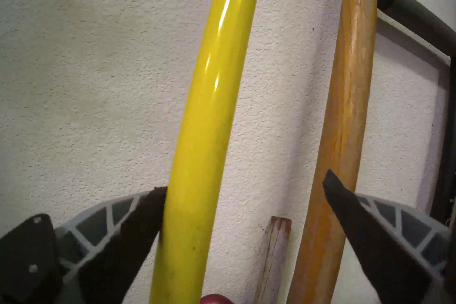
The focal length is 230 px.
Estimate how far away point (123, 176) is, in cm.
20.2
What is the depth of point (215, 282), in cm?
22.1
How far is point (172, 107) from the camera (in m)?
0.21
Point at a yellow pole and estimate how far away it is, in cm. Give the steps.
Pixel: (217, 60)
Opposite edges: (181, 126), (230, 135)
Apparent size = √((230 - 181)² + (135 - 126)²) = 50 px
Actual size ≈ 2.1 cm
Depth = focal length · actual size / apparent size = 230 · 2.1 / 50 = 9.7 cm
